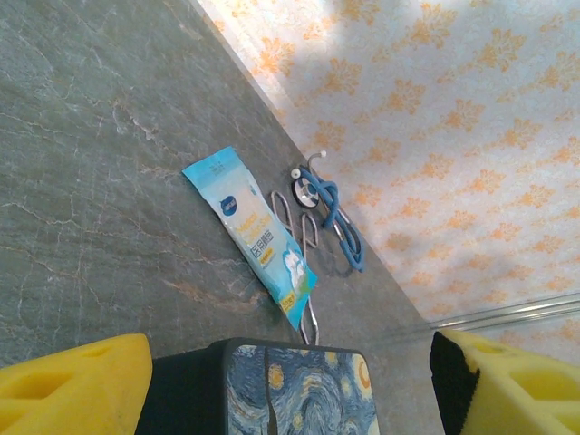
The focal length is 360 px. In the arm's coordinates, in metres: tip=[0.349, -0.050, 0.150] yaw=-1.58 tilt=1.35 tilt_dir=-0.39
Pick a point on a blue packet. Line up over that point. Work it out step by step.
Blue packet: pixel (254, 236)
Going straight down, the gripper lands at: (19, 409)
Error right in the image ≈ 0.126 m
Error up in the image ≈ 0.161 m
Image right, in the arm's axes = (cos(yaw), sin(yaw)) = (cos(-1.58), sin(-1.58)) = (-0.009, -1.000)
Image up, in the arm's axes = (-sin(yaw), cos(yaw)) = (1.000, -0.009)
Move = error right × image right + error up × image up = 0.126 × (-0.009, -1.000) + 0.161 × (1.000, -0.009) = (0.160, -0.127) m
New position = tip + move = (0.349, -0.050) + (0.160, -0.127) = (0.509, -0.177) m
Distance to move = √(0.160² + (-0.127)²) = 0.204 m
Lined up before moving (within 0.02 m)? 0.204 ≥ 0.02, so no
